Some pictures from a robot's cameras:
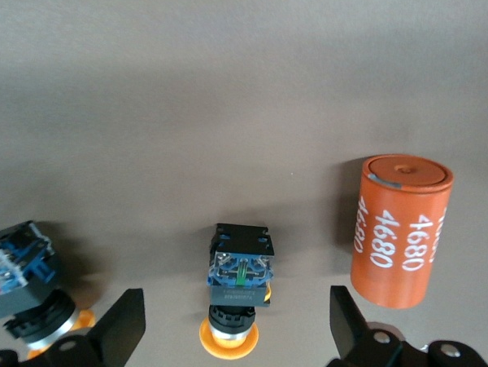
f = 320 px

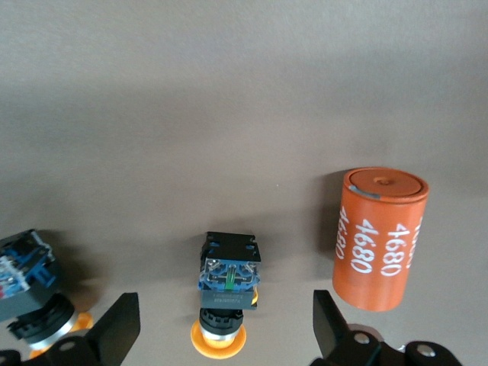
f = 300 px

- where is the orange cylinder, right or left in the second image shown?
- right
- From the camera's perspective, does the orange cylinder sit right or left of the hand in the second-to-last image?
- right
